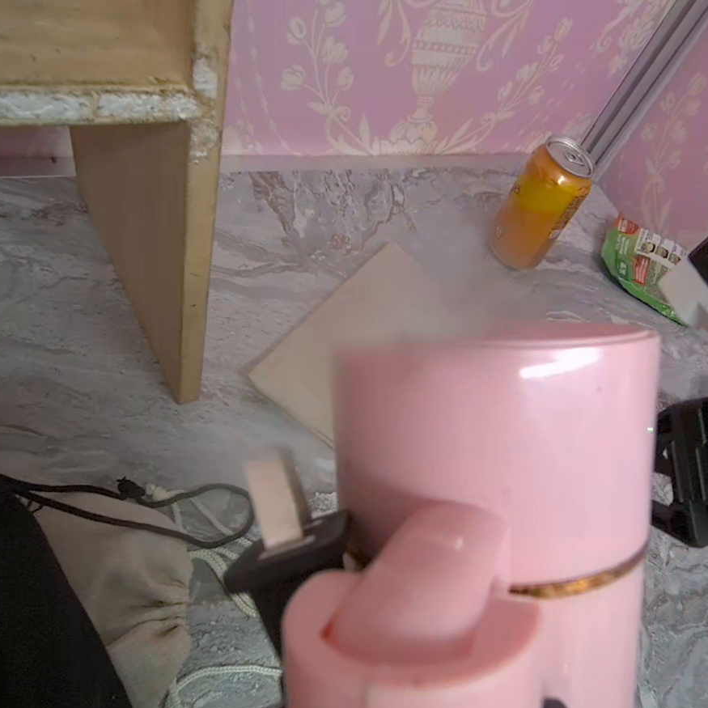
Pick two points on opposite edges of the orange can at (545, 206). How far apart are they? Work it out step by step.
Real size ≈ 6.2 cm
Edges: (514, 185), (568, 222)
Size in pixels = √((568 − 514)² + (222 − 185)²) = 65 px
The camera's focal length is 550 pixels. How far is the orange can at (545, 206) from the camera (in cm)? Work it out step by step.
Distance = focal length × real size ÷ size in pixels = 550 × 6.2 ÷ 65 = 52.5 cm
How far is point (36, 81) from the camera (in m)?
0.176
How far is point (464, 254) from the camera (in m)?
0.571
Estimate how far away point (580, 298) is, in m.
0.610
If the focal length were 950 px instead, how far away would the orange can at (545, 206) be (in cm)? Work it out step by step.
Distance = focal length × real size ÷ size in pixels = 950 × 6.2 ÷ 65 = 90.6 cm
